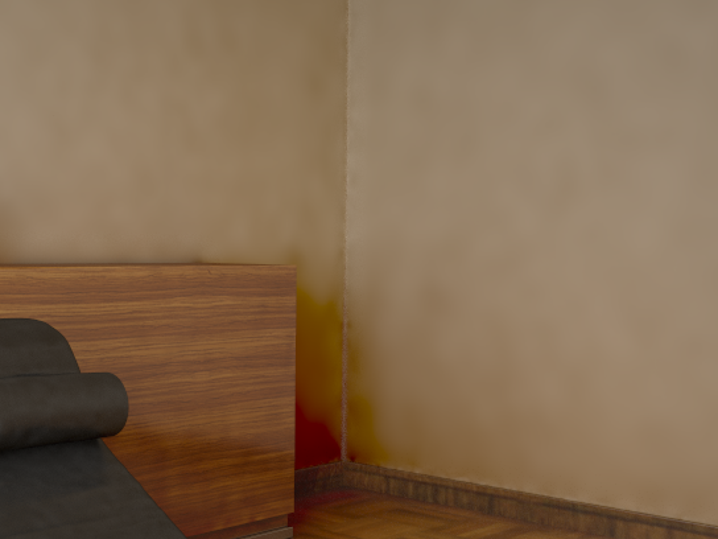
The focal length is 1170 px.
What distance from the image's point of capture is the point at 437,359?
4.44m

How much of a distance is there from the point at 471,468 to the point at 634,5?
1.72 meters

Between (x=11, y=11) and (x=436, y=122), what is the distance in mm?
1682

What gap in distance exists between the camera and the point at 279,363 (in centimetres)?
376

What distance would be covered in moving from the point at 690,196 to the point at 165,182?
172 centimetres

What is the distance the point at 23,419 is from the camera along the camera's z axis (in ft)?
6.85

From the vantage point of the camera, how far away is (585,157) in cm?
406

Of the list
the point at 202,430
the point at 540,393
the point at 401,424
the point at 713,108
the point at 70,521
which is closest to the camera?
the point at 70,521

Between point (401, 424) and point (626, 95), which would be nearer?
point (626, 95)

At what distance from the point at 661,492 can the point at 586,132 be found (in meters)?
1.21

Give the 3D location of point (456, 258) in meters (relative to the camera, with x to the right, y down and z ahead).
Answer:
(0.36, -0.04, 4.38)

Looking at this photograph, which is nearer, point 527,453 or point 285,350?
point 285,350

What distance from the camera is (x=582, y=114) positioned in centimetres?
406

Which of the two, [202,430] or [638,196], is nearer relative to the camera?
[202,430]

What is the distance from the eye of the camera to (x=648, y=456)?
3.93m

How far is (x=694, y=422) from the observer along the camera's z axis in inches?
151

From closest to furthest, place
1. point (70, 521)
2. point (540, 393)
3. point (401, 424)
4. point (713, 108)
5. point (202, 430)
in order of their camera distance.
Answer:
1. point (70, 521)
2. point (202, 430)
3. point (713, 108)
4. point (540, 393)
5. point (401, 424)

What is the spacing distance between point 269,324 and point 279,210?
782 mm

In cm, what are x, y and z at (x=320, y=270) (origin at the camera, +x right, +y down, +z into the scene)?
(-15, 0, 459)

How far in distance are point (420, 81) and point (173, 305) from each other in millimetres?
1563

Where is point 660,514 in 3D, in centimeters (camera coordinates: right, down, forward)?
(97, 79, 390)

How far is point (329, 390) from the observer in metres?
4.65

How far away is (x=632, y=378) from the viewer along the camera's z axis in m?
3.96
